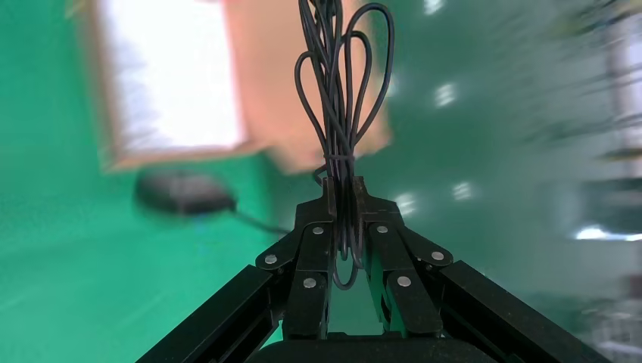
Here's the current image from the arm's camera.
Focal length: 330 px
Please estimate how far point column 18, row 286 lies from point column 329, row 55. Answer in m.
0.357 metres
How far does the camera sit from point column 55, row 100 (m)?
0.324 metres
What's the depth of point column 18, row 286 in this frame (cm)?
29.9 centimetres
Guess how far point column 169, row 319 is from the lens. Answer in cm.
37.2 centimetres
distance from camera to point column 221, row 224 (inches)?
16.4 inches
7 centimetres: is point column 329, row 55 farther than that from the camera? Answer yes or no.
Yes
